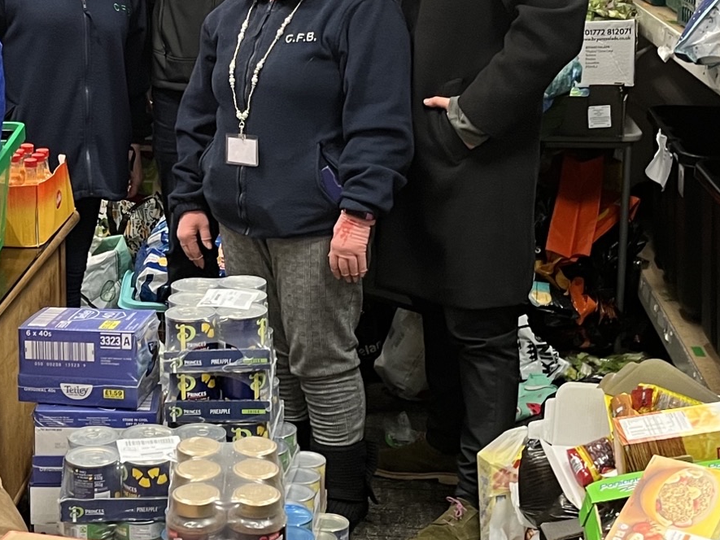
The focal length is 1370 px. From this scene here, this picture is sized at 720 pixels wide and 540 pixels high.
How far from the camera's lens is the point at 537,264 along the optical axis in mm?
4380

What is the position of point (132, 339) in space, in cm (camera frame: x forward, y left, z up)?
(237, 40, -12)

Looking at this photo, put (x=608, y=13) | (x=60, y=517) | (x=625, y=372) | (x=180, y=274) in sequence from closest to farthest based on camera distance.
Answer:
(x=60, y=517) → (x=625, y=372) → (x=180, y=274) → (x=608, y=13)

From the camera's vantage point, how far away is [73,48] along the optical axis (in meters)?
3.32

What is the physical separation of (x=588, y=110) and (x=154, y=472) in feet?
7.71

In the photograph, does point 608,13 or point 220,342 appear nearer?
point 220,342

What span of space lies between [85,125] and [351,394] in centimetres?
96

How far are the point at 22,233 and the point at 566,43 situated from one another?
3.99 feet

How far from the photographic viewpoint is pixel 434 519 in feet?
11.3

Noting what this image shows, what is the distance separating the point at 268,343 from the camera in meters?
2.52

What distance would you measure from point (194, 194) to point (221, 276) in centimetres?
22

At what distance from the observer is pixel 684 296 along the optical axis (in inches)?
149

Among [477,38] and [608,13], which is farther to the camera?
[608,13]

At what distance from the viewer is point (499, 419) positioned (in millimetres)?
3257

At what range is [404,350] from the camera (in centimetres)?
390

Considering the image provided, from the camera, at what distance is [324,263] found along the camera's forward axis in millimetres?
3002

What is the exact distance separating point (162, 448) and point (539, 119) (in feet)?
4.41

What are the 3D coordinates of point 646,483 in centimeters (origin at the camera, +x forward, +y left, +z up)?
(215, -43, -32)

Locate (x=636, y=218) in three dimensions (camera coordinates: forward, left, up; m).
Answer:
(4.45, -0.87, 0.17)

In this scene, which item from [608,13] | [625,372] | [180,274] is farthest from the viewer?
[608,13]

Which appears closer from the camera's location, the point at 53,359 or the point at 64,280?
the point at 53,359

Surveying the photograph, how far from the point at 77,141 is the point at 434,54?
0.93m

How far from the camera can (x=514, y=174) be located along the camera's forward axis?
123 inches
